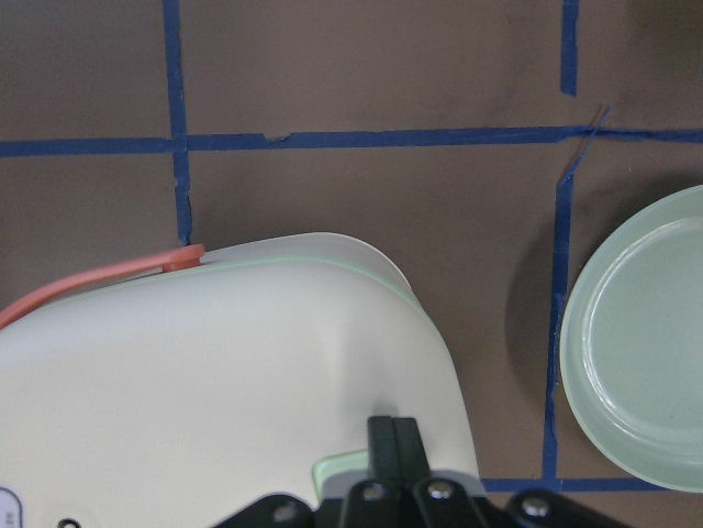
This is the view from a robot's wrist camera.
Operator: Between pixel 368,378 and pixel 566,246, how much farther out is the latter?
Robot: 0.17 m.
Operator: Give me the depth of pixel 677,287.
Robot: 0.32 m.
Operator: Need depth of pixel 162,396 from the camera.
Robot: 0.16 m.
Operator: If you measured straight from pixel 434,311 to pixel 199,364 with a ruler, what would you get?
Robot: 0.21 m.
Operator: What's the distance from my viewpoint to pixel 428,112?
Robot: 0.32 m.
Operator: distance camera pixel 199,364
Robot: 0.16 m.
